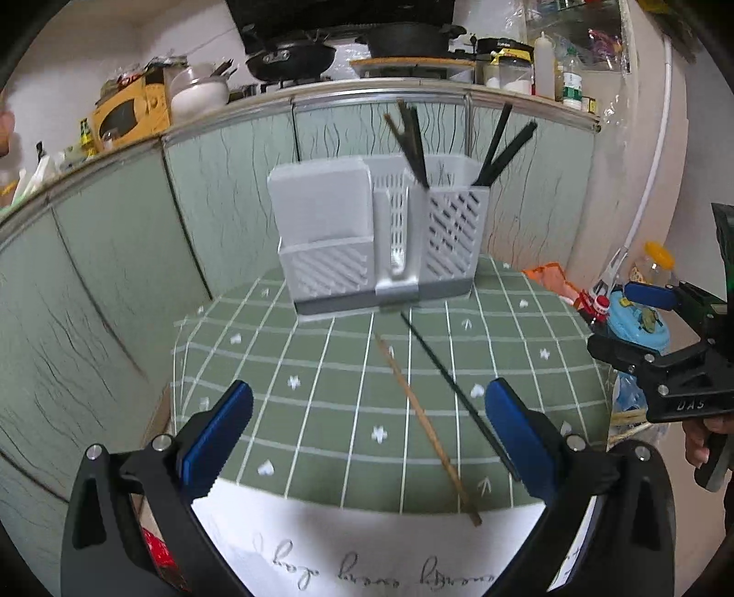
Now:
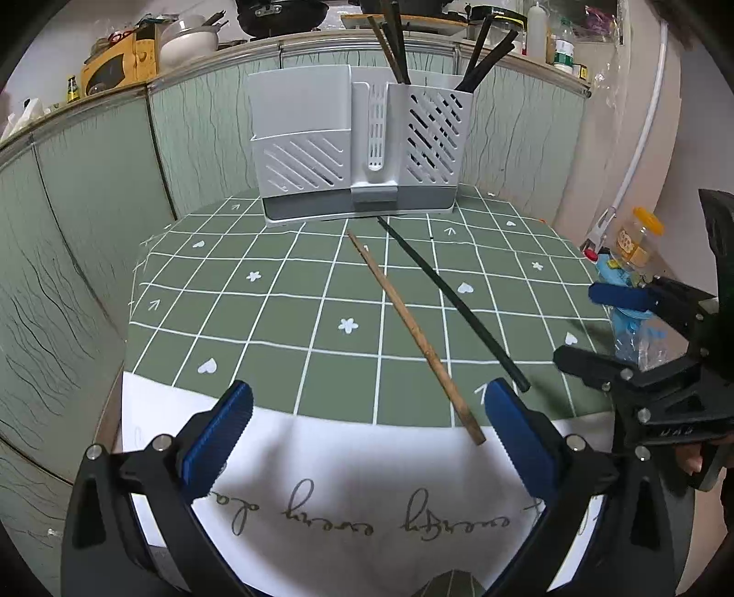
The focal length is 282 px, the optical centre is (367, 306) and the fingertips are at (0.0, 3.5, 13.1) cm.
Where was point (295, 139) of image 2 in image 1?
[322, 249]
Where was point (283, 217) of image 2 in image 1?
[313, 313]
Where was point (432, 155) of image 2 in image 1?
[451, 252]
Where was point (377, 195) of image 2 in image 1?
[400, 294]
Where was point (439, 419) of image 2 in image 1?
[449, 507]
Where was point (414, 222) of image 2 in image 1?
[433, 317]
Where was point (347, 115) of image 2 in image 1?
[369, 223]
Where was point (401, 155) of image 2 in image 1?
[421, 255]
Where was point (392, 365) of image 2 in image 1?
[414, 468]
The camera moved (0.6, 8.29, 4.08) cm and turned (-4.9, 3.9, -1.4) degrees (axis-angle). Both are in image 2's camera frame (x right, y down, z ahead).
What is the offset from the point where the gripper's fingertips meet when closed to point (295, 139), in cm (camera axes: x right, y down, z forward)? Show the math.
Match in image 1: (322, 249)
Lens distortion: too large to triangulate
Estimated depth ≈ 24.4 cm
Right of the camera ≈ -7.4 cm
Down from the camera ≈ -17.0 cm
From the fingertips = (right, down, depth) - fingertips = (-7.4, -17.0, 24.4) - (0.0, 3.5, 13.1) = (-7.4, -20.5, 11.3) cm
Between the fingers? no
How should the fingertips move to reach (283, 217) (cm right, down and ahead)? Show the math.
Match in image 1: (313, 313)
Lens distortion: too large to triangulate
Estimated depth ≈ 31.2 cm
Right of the camera ≈ -9.9 cm
Down from the camera ≈ -10.5 cm
From the fingertips = (right, down, depth) - fingertips = (-9.9, -10.5, 31.2) - (0.0, 3.5, 13.1) = (-9.9, -14.0, 18.1) cm
Between the fingers? no
